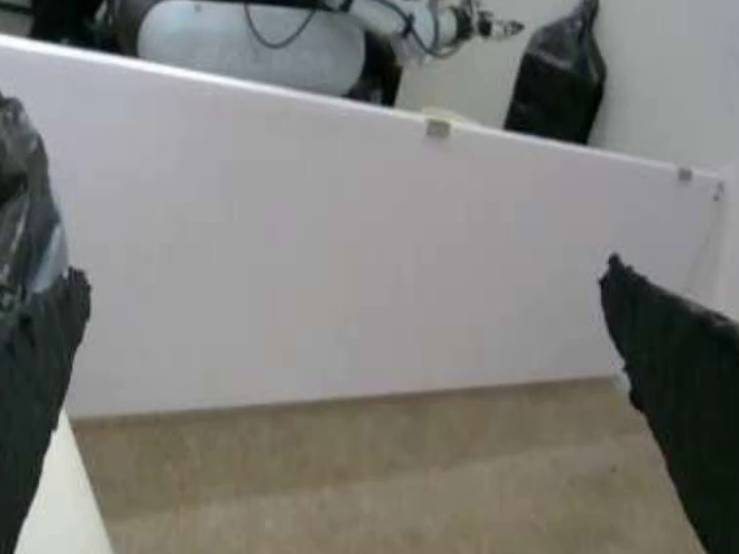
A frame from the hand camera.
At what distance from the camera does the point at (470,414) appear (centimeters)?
Approximately 127.7 centimeters.
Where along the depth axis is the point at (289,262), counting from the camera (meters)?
Approximately 0.977 meters.
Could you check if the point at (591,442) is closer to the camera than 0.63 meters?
Nope.
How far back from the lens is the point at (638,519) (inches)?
Approximately 47.9 inches.
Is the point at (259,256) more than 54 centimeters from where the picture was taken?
Yep.
